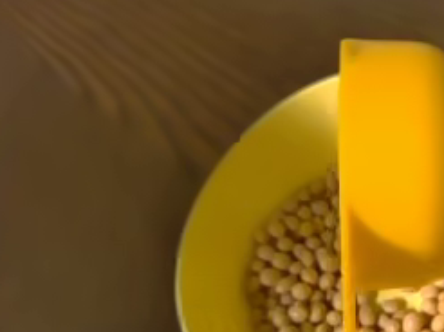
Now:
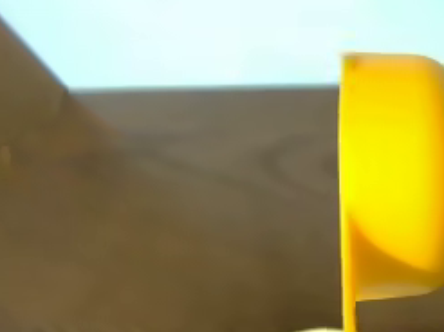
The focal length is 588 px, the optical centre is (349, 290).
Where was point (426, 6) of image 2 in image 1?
out of view
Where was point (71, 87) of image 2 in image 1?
out of view
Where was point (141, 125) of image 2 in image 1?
out of view
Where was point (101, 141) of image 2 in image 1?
out of view
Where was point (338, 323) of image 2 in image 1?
hidden
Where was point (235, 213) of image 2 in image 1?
out of view
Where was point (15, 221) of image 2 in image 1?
out of view
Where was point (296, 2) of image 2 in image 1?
out of view
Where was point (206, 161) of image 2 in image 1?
out of view
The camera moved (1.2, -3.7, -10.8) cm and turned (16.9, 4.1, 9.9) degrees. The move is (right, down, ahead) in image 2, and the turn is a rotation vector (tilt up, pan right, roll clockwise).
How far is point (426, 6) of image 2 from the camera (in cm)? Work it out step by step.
Same point in image 1: out of view, so can't triangulate
Depth by eye ≈ 45.9 cm
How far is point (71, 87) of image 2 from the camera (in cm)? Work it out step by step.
Same point in image 1: out of view, so can't triangulate
Depth by eye ≈ 89.3 cm
